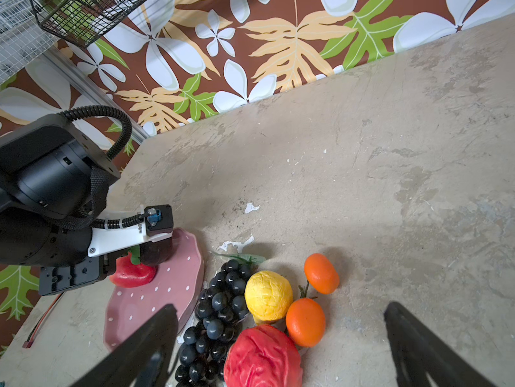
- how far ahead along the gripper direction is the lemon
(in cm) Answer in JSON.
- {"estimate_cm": 11.2}
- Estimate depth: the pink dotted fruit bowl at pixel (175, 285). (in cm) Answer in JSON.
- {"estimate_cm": 35.4}
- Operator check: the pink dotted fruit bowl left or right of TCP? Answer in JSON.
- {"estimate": "left"}
